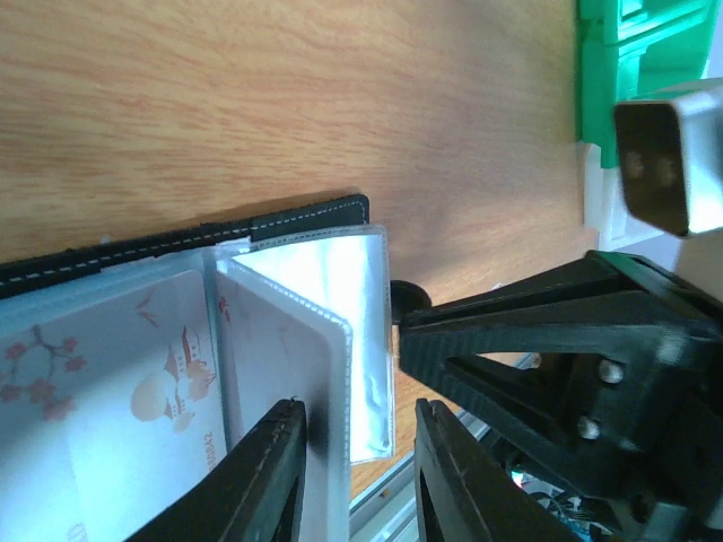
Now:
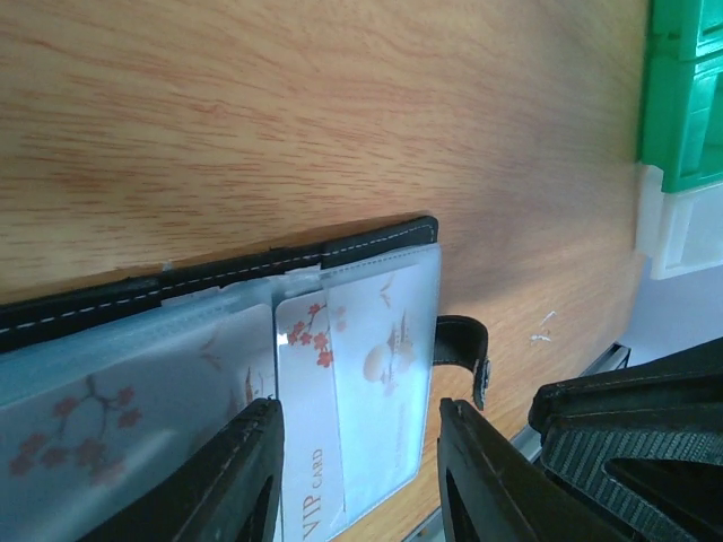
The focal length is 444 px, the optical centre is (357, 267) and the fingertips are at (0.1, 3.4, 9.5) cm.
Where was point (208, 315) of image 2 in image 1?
[144, 280]
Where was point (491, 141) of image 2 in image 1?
[417, 124]
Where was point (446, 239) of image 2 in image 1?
[378, 215]
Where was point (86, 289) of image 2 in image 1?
[31, 259]
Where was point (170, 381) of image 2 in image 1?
[110, 334]
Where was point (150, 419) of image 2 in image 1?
[94, 366]
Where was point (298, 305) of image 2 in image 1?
[230, 273]
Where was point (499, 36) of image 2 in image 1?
[416, 28]
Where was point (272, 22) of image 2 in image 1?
[187, 25]
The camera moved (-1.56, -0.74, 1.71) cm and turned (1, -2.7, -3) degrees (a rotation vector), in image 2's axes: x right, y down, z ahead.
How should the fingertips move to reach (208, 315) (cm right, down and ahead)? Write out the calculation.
Match in image 1: (144, 280)
Lens distortion: small
With the camera's turn undone = (144, 280) rotated by (-1, 2.7, 3) degrees = (169, 277)
Parallax in x = 169 - 208 = -39 px
Pixels from centre = 169 - 357 = -188 px
Depth = (focal length * move right - pixels from centre * move ahead) / parallax = (444 * (-1.56) - (-188) * 1.71) / (-39) = (-692.64 - (-321.48)) / (-39) = -371.16 / (-39) = 9.5 cm
Right of the camera = (x - centre x) * depth / focal length = (208 - 357) * 9.5 / 444 = -3.2 cm
Down from the camera = (y - centre y) * depth / focal length = (315 - 267) * 9.5 / 444 = 1.0 cm
Offset = (right, down, depth) - fingertips = (-3.2, 1.0, 9.5) - (0.1, 3.4, 9.5) = (-3.3, -2.4, 0.0) cm
If I closed now, would that point be between the fingertips? no
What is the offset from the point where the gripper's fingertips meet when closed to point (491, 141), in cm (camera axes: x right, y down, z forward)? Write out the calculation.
Match in image 1: (417, 124)
Lens distortion: small
With the camera's turn undone = (417, 124) rotated by (-1, 2.7, 3) degrees = (445, 135)
Parallax in x = 445 - 491 = -46 px
Pixels from centre = 445 - 357 = 88 px
Depth = (focal length * move right - pixels from centre * move ahead) / parallax = (444 * (-1.56) - 88 * 1.71) / (-46) = (-692.64 - 150.48) / (-46) = -843.12 / (-46) = 18.3 cm
Right of the camera = (x - centre x) * depth / focal length = (491 - 357) * 18.3 / 444 = 5.5 cm
Down from the camera = (y - centre y) * depth / focal length = (141 - 267) * 18.3 / 444 = -5.2 cm
Offset = (right, down, depth) - fingertips = (5.5, -5.2, 18.3) - (0.1, 3.4, 9.5) = (5.4, -8.6, 8.8) cm
If I closed now, would that point be between the fingertips? no
